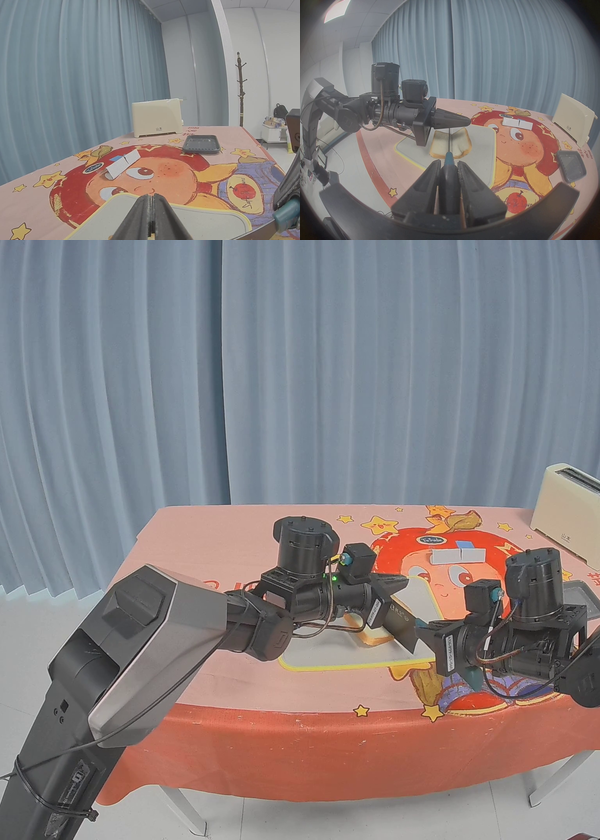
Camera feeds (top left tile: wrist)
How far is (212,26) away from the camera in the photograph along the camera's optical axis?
223.8cm

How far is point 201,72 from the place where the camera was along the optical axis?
2.561 metres

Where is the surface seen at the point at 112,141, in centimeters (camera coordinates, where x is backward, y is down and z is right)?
(-54.7, 9.5, -16.6)

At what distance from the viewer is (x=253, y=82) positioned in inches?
80.97

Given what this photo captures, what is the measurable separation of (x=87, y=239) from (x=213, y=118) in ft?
9.378

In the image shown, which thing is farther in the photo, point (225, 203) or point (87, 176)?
point (87, 176)

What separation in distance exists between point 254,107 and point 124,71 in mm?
2445

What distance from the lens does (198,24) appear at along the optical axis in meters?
2.400

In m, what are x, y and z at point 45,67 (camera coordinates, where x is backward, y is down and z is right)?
(-0.709, -0.381, -0.722)

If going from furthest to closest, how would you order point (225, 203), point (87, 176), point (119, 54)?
point (119, 54) → point (87, 176) → point (225, 203)

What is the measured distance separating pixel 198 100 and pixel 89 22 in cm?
237.1

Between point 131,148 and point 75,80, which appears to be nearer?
point 131,148

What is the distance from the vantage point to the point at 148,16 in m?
2.198

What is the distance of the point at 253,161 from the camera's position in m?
0.239

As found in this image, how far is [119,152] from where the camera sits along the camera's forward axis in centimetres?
39.9

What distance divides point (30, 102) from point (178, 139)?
891 mm

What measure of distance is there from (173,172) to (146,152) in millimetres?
147

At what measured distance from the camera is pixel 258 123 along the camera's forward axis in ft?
6.923

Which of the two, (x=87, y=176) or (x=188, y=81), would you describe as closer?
(x=87, y=176)

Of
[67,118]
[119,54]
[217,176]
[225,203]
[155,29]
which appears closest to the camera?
[225,203]

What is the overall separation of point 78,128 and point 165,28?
3.013 meters

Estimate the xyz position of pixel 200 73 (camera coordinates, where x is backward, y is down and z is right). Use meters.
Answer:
(-2.571, -1.010, 1.066)

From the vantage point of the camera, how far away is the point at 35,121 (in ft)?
2.100
